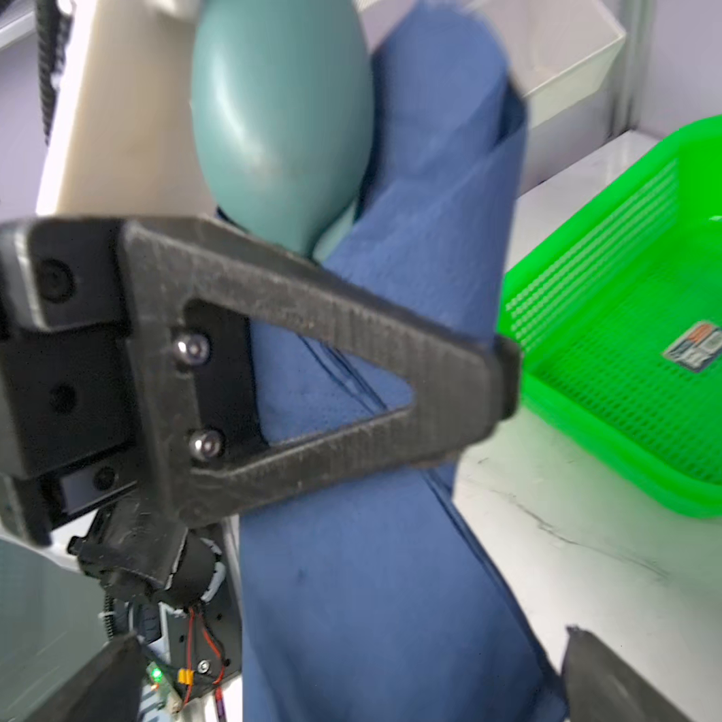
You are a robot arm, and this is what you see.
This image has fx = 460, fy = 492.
wrist-cam TCP alignment to the napkin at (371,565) (m): 0.007 to the right and 0.014 up
Vertical direction from the gripper's centerline to the utensils in wrist view: up
the utensils offset left or right of the gripper (m): 0.011 to the left
tool tip to the napkin along axis (m): 0.009
